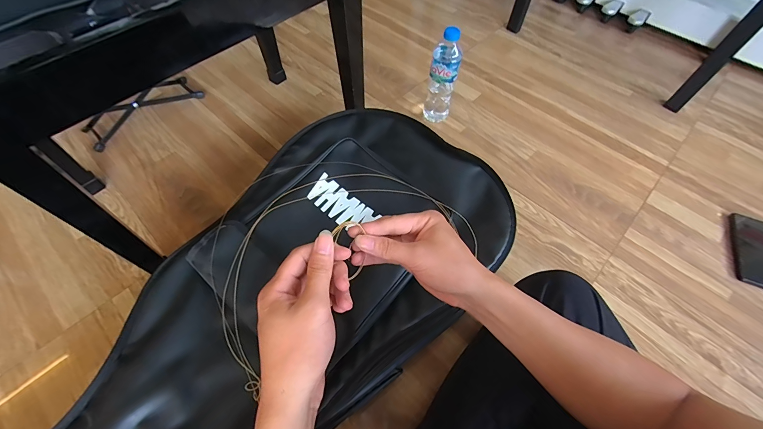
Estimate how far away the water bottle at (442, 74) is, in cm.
74.4
